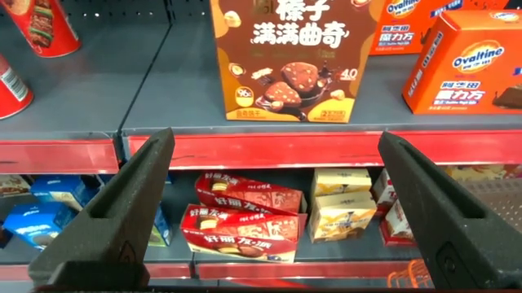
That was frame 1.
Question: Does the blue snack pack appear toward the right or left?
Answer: left

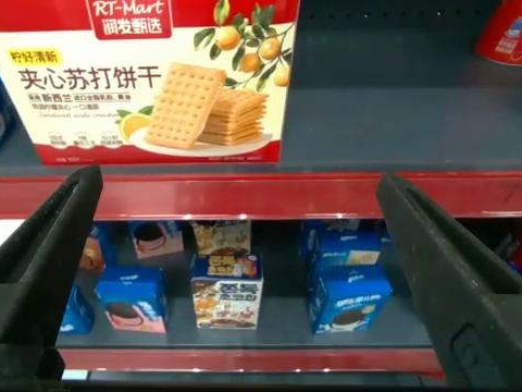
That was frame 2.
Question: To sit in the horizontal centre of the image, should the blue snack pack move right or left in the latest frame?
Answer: left

